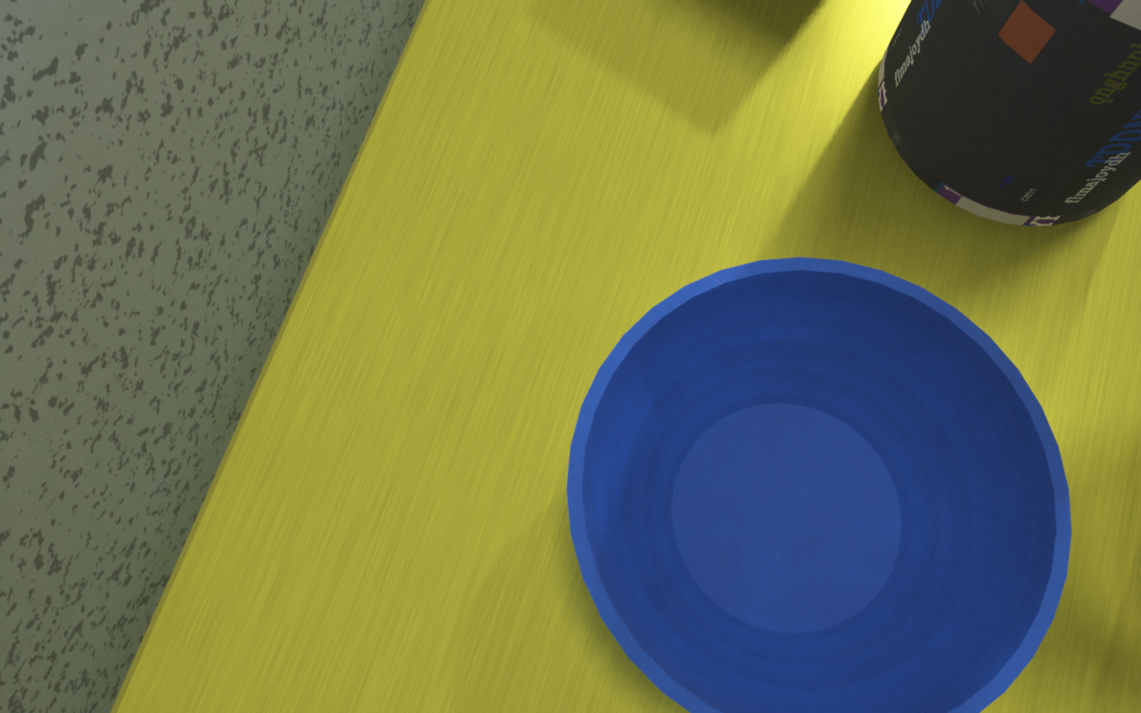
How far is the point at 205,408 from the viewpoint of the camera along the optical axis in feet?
2.36

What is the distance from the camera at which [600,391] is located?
0.694ft

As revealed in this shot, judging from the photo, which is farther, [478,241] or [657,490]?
[478,241]

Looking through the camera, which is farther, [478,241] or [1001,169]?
[478,241]

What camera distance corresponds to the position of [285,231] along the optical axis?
0.76 m

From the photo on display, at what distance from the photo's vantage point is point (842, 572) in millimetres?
231

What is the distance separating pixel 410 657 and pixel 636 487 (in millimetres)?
62

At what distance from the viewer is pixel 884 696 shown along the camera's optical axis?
20.7 cm

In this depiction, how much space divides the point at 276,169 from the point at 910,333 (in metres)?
0.57

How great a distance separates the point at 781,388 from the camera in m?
0.24

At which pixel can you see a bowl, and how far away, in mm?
(818,497), 236 mm

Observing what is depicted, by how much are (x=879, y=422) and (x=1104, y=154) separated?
7.4 cm

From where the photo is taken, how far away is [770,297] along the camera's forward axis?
227mm

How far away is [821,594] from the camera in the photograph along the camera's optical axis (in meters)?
0.23

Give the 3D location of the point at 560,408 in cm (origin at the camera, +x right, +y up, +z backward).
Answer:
(-0.2, -1.2, -24.6)

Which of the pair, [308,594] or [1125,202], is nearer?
[308,594]

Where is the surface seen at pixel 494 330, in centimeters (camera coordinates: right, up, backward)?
(-1.8, 0.6, -25.1)

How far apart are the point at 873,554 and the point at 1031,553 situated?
3.5cm
